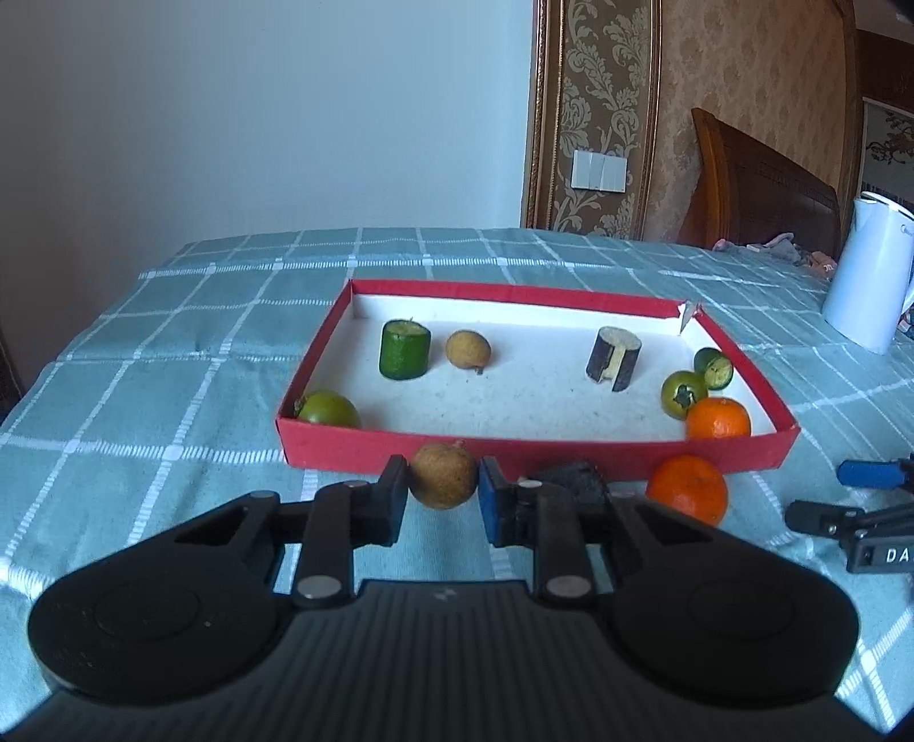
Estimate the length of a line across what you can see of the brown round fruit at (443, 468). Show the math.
Real span ≈ 2.2 cm
Edge pixels: (443, 443), (443, 509)
Span in the image = 509 − 443 = 66 px
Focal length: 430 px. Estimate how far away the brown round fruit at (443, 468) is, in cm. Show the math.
Distance from the camera = focal length × real span / span in the image = 430 × 2.2 / 66 = 14.3 cm
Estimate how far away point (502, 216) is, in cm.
91.4
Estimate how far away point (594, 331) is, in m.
0.358
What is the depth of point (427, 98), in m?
0.742
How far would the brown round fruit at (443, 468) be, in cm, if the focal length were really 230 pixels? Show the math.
Distance from the camera = focal length × real span / span in the image = 230 × 2.2 / 66 = 7.7 cm
